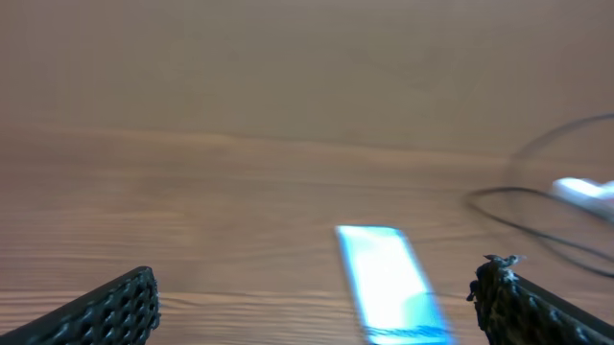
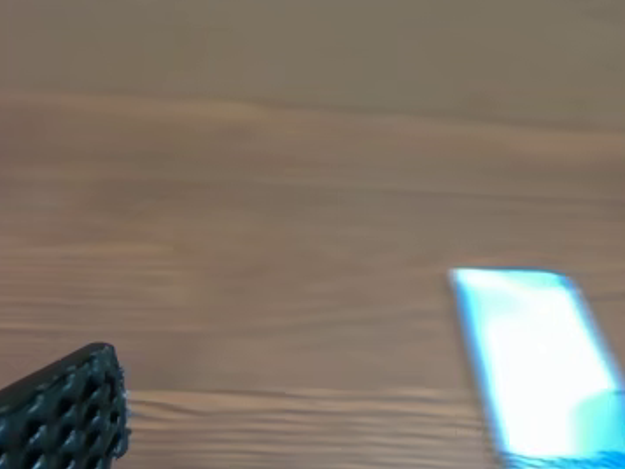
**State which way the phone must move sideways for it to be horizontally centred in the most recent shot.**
Left.

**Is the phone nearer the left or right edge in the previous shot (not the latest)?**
Right.

